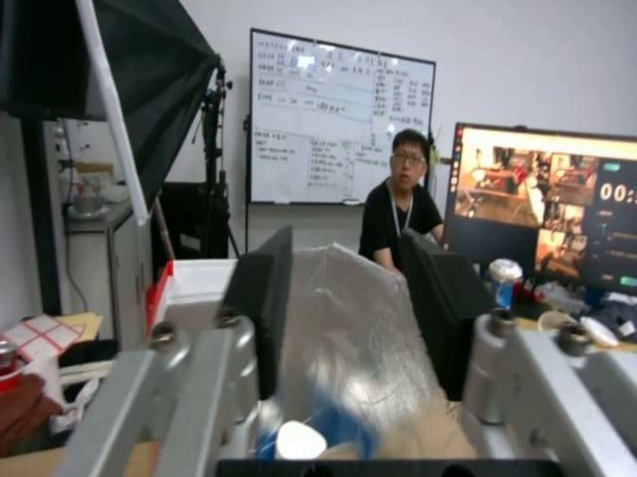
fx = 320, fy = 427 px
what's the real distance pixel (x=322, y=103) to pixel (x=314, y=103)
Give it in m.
0.06
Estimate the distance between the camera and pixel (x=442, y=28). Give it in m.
2.36
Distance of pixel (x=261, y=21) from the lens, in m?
2.05
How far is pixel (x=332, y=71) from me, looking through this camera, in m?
2.15
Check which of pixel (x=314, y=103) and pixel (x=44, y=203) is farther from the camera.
pixel (x=314, y=103)
